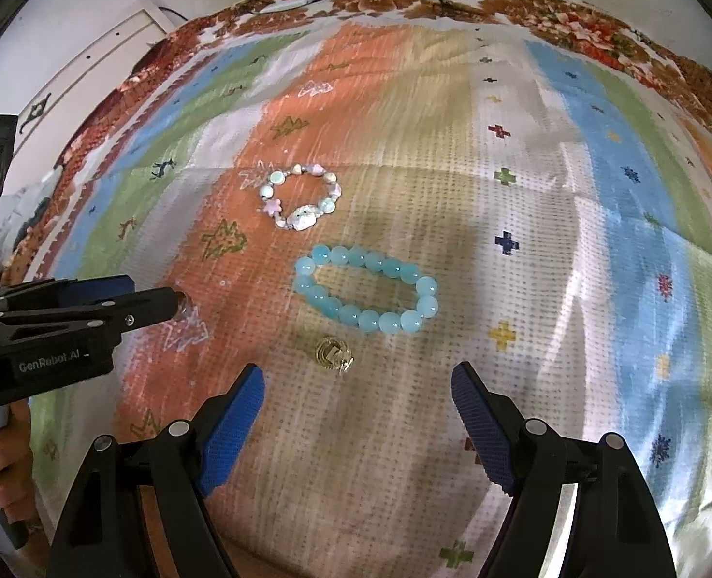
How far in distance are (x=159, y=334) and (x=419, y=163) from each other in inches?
8.69

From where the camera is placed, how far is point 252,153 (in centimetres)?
24.0

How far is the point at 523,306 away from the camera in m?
0.14

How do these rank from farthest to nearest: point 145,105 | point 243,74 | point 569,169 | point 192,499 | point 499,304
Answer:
point 145,105 → point 243,74 → point 569,169 → point 499,304 → point 192,499

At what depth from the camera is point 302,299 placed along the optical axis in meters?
0.17

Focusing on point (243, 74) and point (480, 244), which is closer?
point (480, 244)

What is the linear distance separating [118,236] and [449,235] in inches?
12.05

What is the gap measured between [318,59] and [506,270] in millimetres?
369

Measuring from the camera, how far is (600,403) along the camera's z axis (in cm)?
11.3

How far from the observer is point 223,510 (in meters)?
0.12

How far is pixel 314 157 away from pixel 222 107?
0.20 meters

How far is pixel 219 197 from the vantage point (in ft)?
0.73

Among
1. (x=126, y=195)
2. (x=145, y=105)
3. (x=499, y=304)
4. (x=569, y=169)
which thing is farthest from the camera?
(x=145, y=105)

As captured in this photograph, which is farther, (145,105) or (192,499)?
(145,105)

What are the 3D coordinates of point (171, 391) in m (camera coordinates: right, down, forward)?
(-0.119, 0.065, 0.156)

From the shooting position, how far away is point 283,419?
0.465ft

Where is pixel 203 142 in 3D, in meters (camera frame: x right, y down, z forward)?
(-0.165, -0.159, 0.263)

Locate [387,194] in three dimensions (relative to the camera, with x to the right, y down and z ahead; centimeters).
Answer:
(2.1, -6.3, 19.2)

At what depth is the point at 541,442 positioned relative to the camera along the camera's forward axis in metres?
0.06

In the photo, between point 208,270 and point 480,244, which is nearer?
point 480,244

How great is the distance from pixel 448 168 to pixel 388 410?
0.536 feet

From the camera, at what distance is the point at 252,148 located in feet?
0.80

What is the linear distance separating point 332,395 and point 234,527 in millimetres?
101
